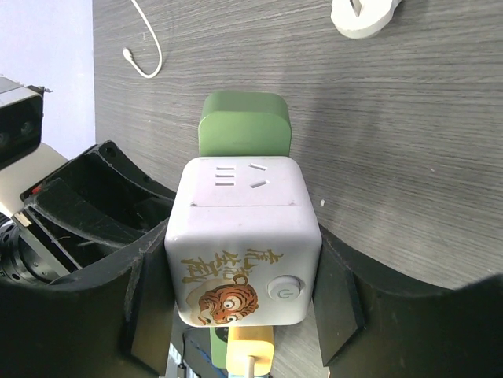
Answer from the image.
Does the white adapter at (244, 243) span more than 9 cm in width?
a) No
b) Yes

a

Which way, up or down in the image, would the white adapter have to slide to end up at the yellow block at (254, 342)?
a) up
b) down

b

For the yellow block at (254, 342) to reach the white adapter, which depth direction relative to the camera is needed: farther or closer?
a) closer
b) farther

a

